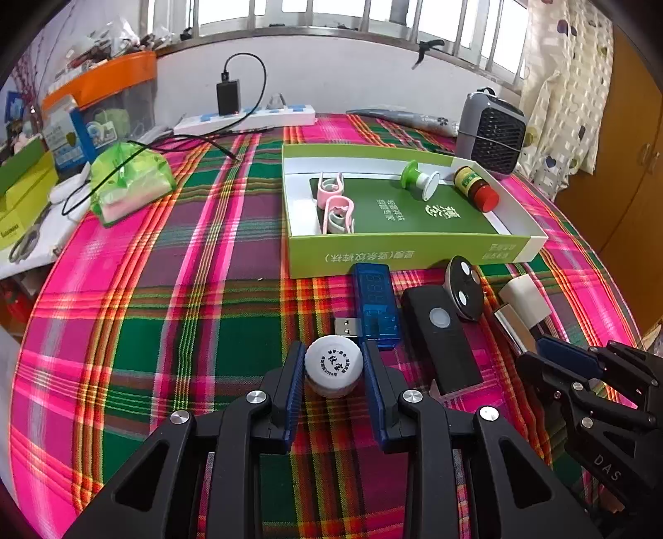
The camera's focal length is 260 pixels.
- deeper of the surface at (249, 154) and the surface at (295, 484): the surface at (249, 154)
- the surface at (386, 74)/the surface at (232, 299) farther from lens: the surface at (386, 74)
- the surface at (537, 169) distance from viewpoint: 65.8 cm
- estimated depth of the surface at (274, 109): 37.1 cm
